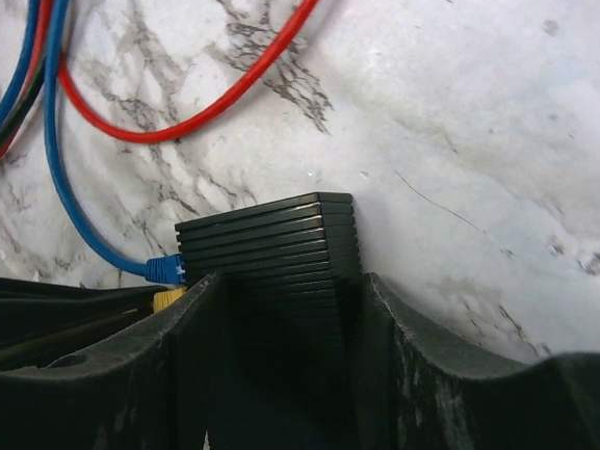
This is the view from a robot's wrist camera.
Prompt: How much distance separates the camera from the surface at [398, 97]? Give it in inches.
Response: ~5.8 in.

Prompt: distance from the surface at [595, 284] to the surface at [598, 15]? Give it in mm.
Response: ~81 mm.

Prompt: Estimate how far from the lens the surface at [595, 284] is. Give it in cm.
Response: ~12.0 cm.

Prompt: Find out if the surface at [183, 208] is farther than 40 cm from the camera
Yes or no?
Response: No.

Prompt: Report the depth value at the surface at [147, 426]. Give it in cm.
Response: ~7.1 cm.

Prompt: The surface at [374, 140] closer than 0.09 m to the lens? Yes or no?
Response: No.

